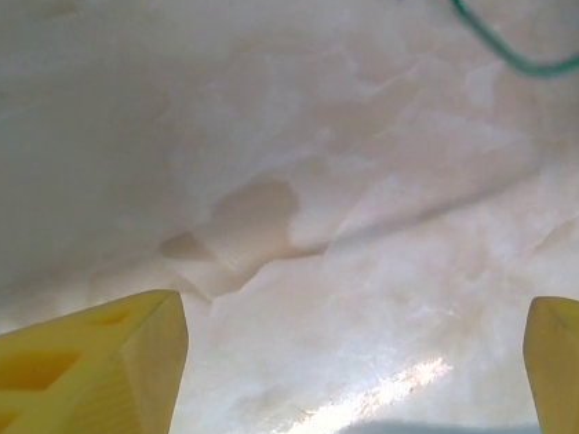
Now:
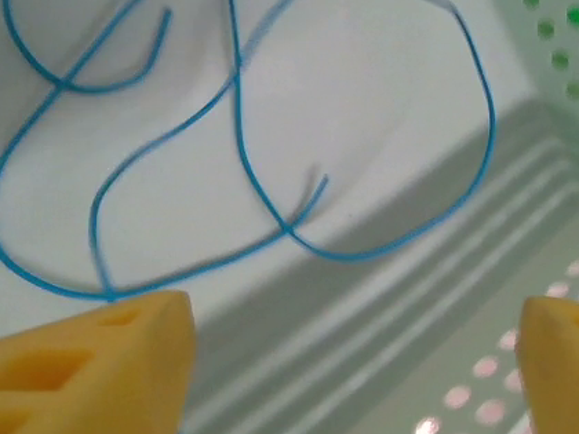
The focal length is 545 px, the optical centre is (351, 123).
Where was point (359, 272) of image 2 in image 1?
out of view
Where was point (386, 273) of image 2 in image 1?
out of view
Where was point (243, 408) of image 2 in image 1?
out of view
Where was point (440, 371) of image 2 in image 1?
out of view
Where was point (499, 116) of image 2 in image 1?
out of view
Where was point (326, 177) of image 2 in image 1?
out of view
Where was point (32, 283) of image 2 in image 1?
out of view
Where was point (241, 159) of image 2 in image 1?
out of view
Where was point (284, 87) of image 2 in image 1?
out of view
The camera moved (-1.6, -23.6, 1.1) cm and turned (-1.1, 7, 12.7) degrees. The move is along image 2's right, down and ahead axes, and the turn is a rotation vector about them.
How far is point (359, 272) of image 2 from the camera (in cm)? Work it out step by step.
In image 1: out of view, so can't triangulate
Estimated depth ≈ 19.0 cm
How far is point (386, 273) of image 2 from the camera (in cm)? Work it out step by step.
In image 1: out of view, so can't triangulate
Estimated depth ≈ 19.6 cm
